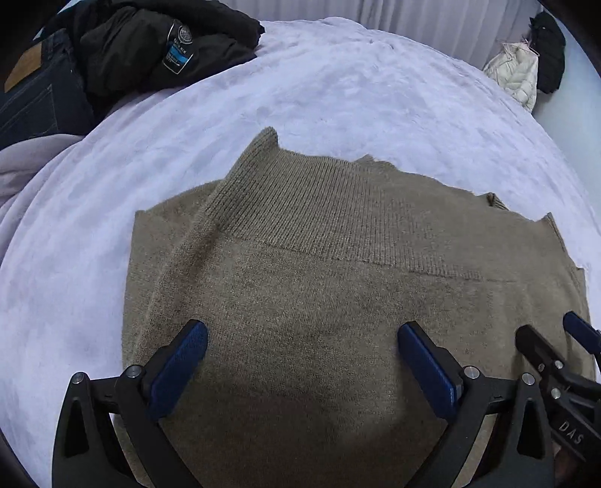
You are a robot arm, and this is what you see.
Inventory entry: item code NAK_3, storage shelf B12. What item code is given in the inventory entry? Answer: NAK_3
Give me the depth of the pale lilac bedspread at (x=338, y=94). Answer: 0.218 m.
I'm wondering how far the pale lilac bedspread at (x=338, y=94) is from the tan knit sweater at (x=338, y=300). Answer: 0.237 m.
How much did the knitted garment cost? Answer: Can't tell from the photo
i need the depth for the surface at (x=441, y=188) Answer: 0.158 m.
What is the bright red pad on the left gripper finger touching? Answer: The pad on the left gripper finger is dark blue, not red, and it is touching the knitted garment.
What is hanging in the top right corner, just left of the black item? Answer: A cream-coloured quilted garment or bag
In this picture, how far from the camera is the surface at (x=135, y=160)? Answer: 0.172 m.
